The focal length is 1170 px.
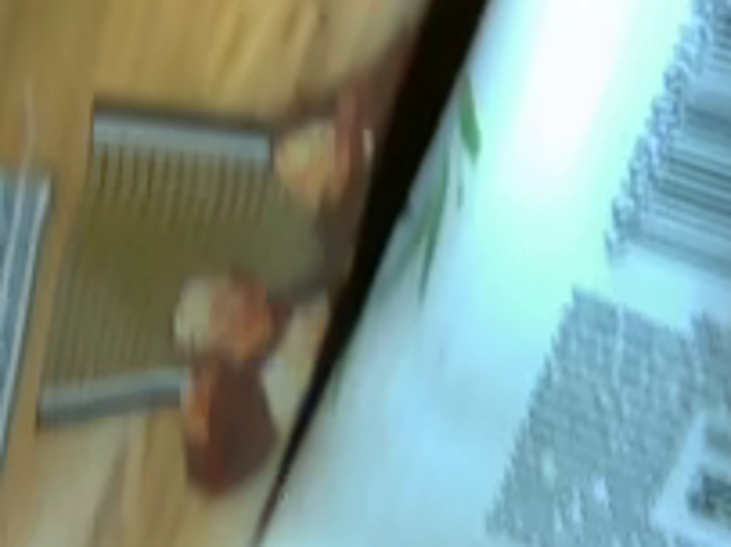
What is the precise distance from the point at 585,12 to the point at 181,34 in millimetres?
37

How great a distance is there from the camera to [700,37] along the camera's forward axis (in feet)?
0.362

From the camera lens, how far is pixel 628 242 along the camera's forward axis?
0.117 meters

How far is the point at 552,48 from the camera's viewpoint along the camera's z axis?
0.387 ft

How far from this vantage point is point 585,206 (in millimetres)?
118

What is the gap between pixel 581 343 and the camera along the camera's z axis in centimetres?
12.0

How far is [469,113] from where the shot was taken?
0.127 meters

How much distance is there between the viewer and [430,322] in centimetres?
12.9

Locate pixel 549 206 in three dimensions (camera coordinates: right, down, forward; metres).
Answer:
(0.017, -0.006, 0.120)

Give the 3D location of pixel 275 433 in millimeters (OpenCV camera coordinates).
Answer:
(-11, 19, 141)

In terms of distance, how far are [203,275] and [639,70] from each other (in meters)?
0.046

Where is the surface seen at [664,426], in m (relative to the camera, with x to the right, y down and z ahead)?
(0.027, 0.015, 0.119)

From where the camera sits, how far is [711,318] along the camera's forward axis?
0.115 meters

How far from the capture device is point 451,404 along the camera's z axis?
0.129m
